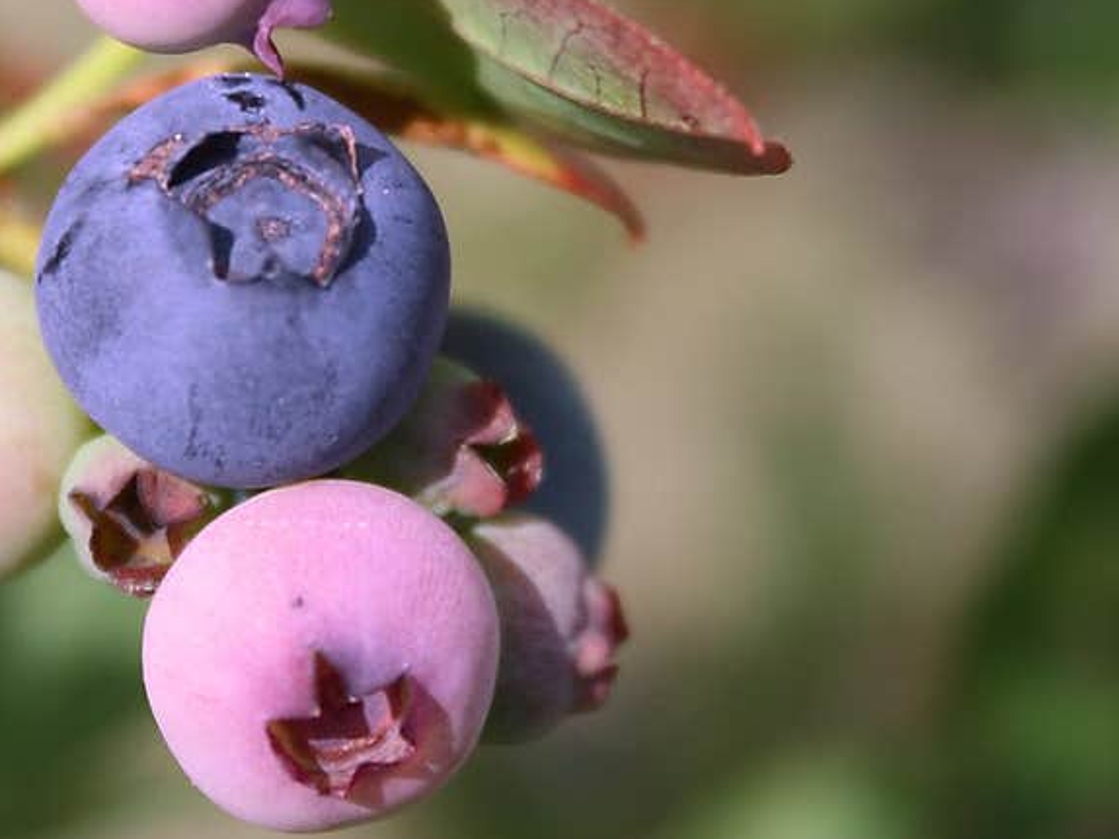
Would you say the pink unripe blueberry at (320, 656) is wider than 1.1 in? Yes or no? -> no
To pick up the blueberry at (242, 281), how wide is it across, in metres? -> about 0.013 m
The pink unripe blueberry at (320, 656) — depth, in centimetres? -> about 13.2 cm
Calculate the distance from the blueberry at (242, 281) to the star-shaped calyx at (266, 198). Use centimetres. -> about 0.3 cm
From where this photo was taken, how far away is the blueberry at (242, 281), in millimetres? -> about 133 mm
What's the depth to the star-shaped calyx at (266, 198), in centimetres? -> about 13.4 cm
